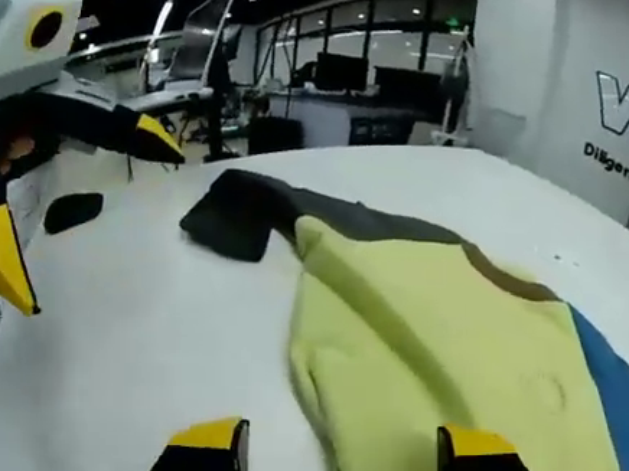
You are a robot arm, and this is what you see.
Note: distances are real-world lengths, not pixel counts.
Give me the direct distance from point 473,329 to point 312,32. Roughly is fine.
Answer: 219in
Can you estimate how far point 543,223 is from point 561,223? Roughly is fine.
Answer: 3in
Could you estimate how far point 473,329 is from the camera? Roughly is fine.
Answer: 7in
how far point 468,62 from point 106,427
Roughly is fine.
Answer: 106in
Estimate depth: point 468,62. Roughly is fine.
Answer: 76in
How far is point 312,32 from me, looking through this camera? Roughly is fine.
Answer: 174in
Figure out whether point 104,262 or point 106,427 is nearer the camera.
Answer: point 106,427
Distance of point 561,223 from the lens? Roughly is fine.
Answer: 16in
